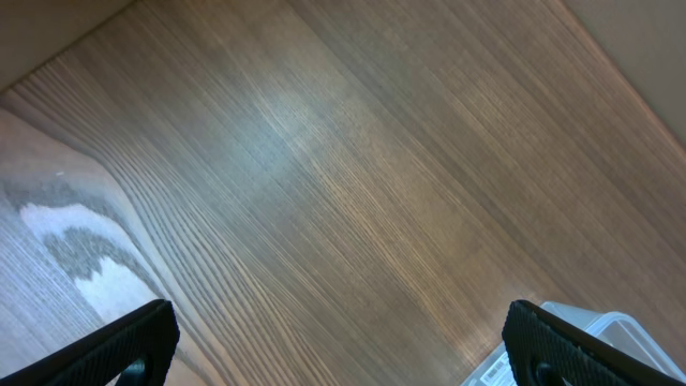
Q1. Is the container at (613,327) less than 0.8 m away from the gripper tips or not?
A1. yes

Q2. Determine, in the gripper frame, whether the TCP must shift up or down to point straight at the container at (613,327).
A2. down

